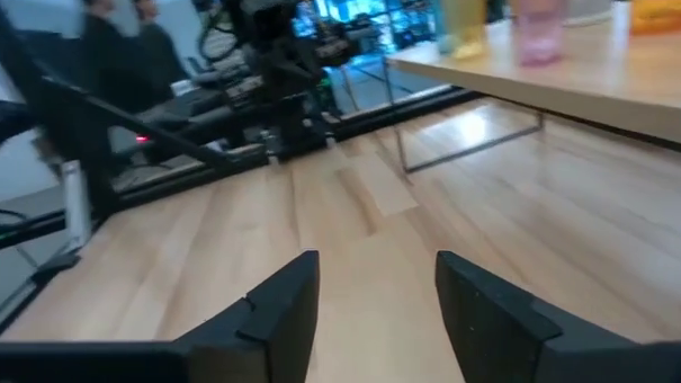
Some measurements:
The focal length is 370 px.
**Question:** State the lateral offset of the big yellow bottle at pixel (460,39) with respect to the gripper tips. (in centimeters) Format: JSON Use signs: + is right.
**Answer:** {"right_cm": 8.6}

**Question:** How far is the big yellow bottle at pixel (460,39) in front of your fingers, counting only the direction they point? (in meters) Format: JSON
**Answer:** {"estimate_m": 0.251}

